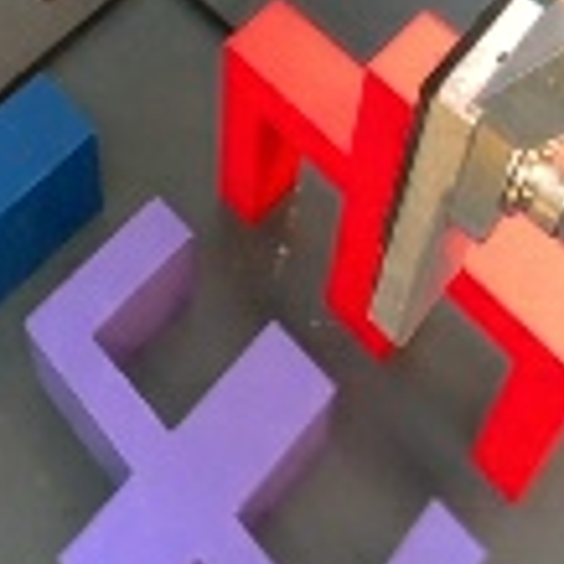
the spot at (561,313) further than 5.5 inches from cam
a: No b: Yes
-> b
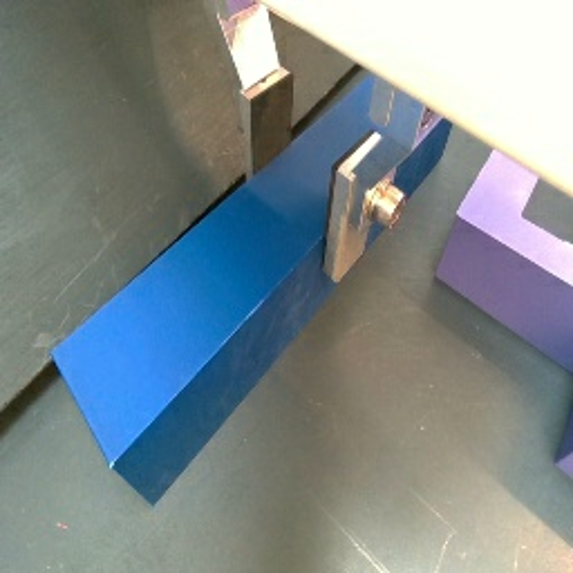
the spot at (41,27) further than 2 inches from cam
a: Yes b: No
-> a
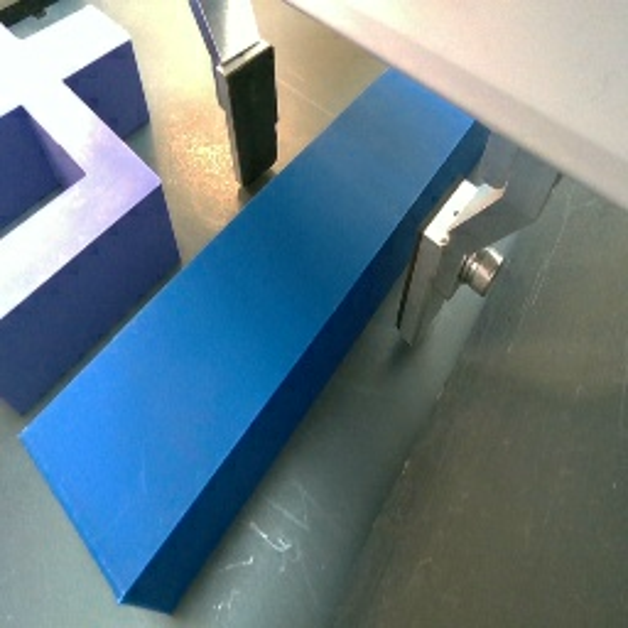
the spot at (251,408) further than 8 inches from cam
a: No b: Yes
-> a
